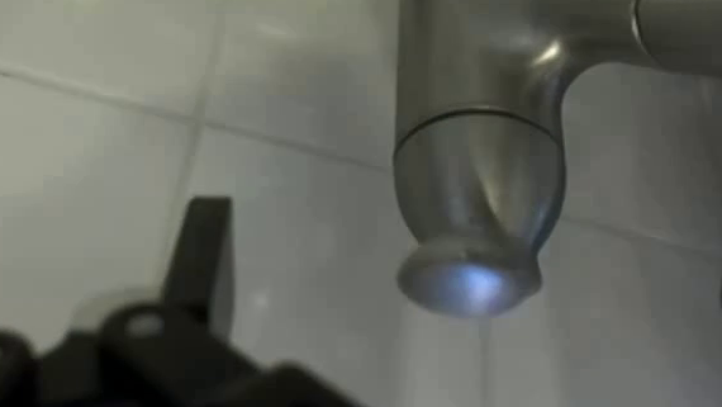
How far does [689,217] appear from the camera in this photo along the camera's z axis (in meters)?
0.387

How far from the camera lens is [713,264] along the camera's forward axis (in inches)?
14.83

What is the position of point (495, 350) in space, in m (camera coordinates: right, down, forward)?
(0.045, 0.049, 0.323)

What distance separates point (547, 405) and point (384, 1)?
18.5cm

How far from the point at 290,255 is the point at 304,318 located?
0.024 meters

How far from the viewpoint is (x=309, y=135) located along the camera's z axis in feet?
1.146

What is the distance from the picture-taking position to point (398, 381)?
0.304 metres

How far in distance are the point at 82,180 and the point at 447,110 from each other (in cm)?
12.5

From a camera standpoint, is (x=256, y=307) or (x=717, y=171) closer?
(x=256, y=307)

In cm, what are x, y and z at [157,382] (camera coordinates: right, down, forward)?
(-2.3, 2.0, 10.5)

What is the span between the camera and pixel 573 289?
0.348 metres

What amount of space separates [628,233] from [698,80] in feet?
0.366

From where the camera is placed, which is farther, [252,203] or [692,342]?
[692,342]

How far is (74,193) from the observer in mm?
303

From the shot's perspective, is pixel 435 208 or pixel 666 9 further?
pixel 435 208

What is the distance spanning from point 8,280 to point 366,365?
11.4cm

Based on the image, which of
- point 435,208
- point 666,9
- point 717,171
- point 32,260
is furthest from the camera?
point 717,171

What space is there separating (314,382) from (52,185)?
22.5cm

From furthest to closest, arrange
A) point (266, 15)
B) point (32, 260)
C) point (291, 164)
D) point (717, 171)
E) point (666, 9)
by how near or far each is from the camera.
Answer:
point (717, 171), point (266, 15), point (291, 164), point (32, 260), point (666, 9)

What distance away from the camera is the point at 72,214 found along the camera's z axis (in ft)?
0.976

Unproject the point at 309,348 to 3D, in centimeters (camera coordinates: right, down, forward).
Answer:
(-1.7, 4.6, 30.0)

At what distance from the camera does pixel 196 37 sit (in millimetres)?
358

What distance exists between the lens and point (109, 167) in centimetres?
31.2
